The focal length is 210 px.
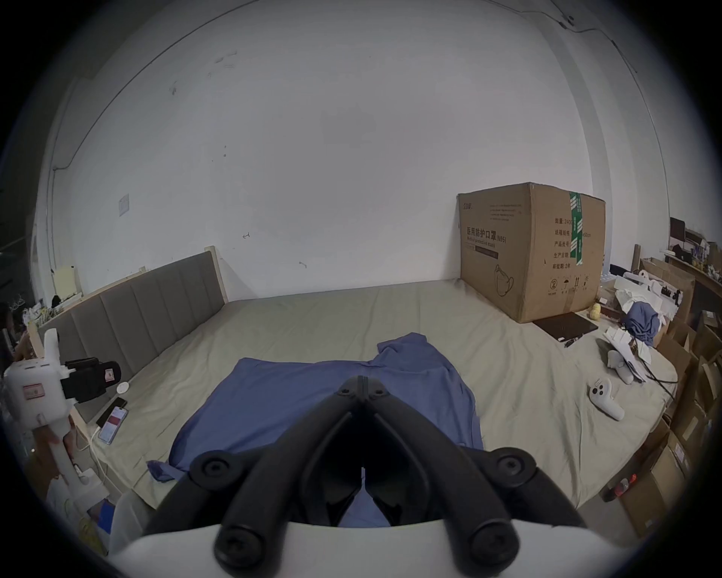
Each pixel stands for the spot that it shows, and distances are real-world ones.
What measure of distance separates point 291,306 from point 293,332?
0.941ft

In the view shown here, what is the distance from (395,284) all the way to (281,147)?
1.025 metres

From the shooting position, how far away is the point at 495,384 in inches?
16.05

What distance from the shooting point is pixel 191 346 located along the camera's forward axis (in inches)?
27.40

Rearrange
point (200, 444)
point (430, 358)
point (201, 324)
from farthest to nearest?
1. point (201, 324)
2. point (430, 358)
3. point (200, 444)

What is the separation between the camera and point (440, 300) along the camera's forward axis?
2.975 ft

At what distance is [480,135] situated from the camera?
916 millimetres

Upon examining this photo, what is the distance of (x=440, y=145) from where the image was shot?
964 mm

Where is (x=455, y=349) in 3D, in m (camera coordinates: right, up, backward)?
(0.273, -0.174, -0.565)

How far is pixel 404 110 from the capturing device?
897 mm

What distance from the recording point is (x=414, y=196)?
1.073 metres

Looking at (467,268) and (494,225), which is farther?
(467,268)

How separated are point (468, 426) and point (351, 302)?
0.759 m

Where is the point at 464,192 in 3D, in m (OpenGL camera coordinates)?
(0.594, 0.554, -1.051)

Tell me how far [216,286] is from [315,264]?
0.663 meters

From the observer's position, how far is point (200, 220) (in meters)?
1.096

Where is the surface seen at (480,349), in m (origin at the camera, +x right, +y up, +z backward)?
(0.346, -0.173, -0.542)

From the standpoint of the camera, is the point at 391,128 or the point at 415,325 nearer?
the point at 415,325

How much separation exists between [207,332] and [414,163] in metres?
1.355

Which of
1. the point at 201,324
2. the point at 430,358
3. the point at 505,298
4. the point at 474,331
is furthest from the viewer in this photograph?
the point at 201,324

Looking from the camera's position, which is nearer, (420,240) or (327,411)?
(327,411)

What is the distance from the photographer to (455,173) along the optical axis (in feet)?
3.329

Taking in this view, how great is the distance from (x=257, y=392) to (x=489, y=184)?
4.796 feet
